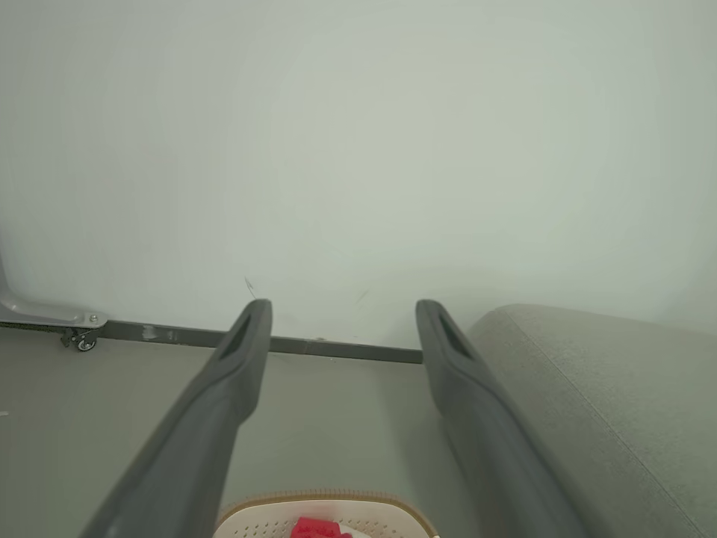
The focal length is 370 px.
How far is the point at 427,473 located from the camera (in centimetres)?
74.7

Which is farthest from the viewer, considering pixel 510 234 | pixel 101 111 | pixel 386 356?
pixel 386 356

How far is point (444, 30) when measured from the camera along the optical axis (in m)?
0.644

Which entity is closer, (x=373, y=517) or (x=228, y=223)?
(x=373, y=517)

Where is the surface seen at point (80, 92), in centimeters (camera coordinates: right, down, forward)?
(-46.7, -29.7, 58.1)

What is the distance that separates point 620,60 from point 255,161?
76.7 centimetres

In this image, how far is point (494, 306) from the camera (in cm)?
101.2

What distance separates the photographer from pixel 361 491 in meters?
0.667

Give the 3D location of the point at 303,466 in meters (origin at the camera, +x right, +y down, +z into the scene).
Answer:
(-0.102, 0.367, 0.682)

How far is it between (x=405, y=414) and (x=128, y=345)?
651 millimetres

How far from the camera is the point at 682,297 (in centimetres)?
115.0

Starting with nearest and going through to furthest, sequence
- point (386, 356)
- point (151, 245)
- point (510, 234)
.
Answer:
point (151, 245) → point (510, 234) → point (386, 356)

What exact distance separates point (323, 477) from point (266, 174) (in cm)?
58.3

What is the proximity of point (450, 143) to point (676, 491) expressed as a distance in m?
0.641

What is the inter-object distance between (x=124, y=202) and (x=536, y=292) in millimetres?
1013

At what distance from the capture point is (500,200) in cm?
84.7

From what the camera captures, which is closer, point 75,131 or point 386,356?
point 75,131

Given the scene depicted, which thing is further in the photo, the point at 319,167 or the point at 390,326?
the point at 390,326

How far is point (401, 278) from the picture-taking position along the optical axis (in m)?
0.904

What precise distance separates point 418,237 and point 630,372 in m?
0.465

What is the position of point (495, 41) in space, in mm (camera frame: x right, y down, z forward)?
(256, -424, 668)

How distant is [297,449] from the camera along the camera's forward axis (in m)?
0.711

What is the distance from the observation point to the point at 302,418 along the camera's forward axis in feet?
2.541
